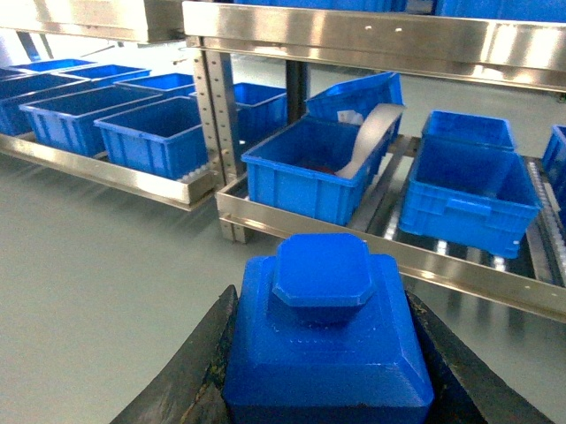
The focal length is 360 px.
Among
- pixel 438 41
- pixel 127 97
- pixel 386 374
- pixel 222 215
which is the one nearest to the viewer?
pixel 386 374

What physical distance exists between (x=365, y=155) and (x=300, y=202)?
405mm

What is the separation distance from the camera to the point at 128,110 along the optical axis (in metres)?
1.459

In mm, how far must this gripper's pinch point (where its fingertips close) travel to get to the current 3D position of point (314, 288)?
30

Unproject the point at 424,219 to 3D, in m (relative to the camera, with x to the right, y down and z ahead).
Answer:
(0.383, -0.003, 1.024)

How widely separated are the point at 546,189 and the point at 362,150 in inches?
30.65

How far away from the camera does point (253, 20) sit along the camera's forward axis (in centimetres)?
81.2

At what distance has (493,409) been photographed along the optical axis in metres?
0.060

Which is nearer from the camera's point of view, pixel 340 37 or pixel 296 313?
pixel 296 313

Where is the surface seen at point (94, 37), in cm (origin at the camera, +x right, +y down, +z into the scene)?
(-57.8, -54.0, 103.9)

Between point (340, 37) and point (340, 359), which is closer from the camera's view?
point (340, 359)

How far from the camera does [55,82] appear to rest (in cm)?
199.9

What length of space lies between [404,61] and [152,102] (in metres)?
1.314

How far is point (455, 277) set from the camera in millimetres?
955

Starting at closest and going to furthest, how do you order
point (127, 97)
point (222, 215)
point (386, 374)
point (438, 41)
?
point (386, 374) → point (438, 41) → point (222, 215) → point (127, 97)

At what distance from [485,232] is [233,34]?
83.3 centimetres

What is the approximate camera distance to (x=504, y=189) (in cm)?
123.6

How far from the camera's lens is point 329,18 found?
729 millimetres

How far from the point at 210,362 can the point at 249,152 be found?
1.056m

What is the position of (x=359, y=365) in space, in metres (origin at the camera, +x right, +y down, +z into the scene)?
(0.013, 0.028, 0.068)

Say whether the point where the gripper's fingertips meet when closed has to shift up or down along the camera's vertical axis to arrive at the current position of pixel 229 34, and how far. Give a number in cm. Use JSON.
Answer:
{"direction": "up", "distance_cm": 47.6}

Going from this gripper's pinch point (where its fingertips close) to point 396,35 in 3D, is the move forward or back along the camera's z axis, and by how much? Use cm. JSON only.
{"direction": "forward", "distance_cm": 58.8}

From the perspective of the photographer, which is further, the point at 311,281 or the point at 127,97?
the point at 127,97

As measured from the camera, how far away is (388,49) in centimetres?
71.0

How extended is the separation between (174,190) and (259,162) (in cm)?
39.9

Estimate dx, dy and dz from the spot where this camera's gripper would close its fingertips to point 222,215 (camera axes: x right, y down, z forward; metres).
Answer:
(-0.247, -0.039, 1.139)

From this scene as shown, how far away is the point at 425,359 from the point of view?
0.255 feet
